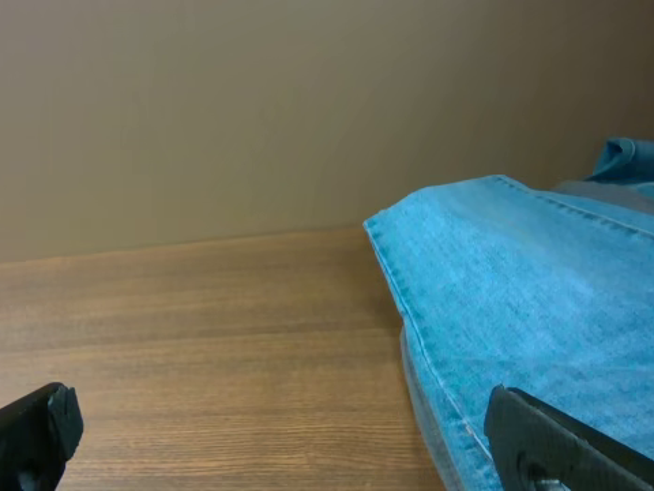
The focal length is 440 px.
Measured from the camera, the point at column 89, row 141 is 55 cm away.
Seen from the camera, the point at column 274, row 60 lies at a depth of 52 cm.
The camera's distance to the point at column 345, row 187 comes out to 60 cm.
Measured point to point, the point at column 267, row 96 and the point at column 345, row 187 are 16 cm apart.
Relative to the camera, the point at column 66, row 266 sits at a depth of 60 cm.
